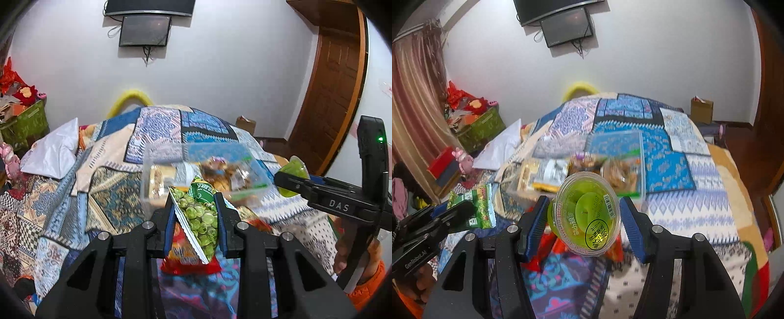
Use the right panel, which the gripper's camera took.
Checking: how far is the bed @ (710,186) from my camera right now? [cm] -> About 21.9 centimetres.
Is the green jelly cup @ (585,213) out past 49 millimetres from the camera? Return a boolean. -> true
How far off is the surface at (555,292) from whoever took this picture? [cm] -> Approximately 16.0 centimetres.
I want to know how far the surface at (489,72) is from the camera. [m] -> It's roughly 1.195 metres from the lens.
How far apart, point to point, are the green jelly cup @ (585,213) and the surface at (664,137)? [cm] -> Roughly 33.7 centimetres in a straight line.
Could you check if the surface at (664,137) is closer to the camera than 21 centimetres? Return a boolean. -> false
